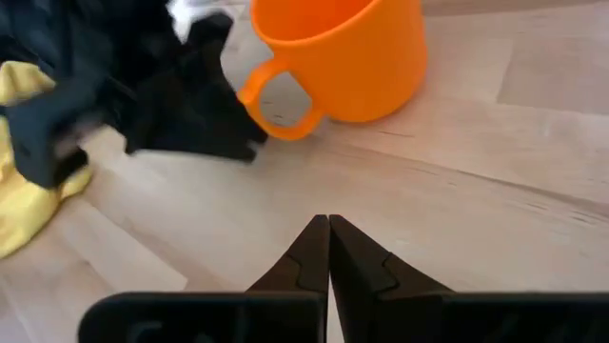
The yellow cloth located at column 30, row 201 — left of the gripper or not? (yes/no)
yes
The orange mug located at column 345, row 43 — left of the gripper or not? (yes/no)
no
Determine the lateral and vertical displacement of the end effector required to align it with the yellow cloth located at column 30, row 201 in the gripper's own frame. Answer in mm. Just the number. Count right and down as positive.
(-334, 104)
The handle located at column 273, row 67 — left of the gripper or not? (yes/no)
yes
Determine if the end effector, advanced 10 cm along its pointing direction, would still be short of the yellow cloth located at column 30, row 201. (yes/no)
yes
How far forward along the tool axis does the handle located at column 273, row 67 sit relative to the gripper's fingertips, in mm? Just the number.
100
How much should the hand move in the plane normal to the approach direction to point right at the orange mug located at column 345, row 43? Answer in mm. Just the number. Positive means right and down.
(11, -62)
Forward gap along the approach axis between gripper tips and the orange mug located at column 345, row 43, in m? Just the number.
0.071
